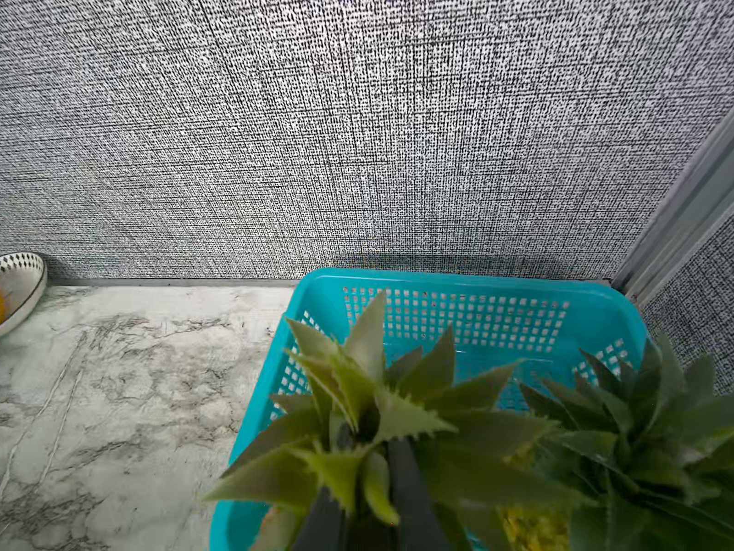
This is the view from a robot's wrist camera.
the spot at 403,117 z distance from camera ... 32.8 cm
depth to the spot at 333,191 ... 40.9 cm
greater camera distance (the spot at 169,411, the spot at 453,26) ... the spot at 169,411
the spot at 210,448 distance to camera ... 37.9 cm
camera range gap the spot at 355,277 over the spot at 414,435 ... 27.5 cm
